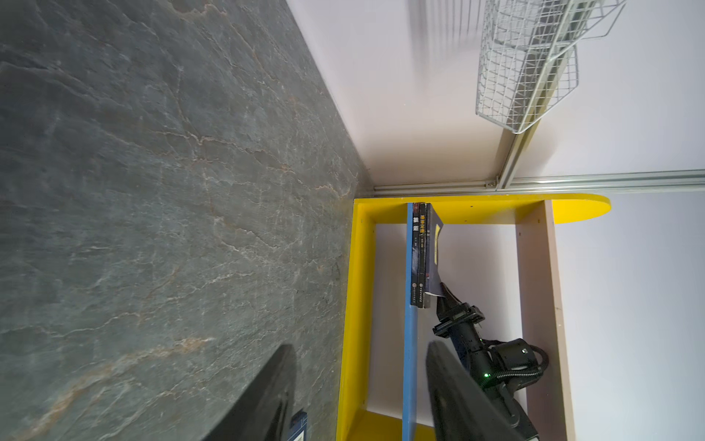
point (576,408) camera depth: 58 cm
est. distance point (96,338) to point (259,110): 24 cm
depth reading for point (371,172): 79 cm
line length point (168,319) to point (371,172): 66 cm
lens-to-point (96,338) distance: 15 cm
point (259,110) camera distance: 29 cm
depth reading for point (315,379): 42 cm
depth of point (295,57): 37 cm
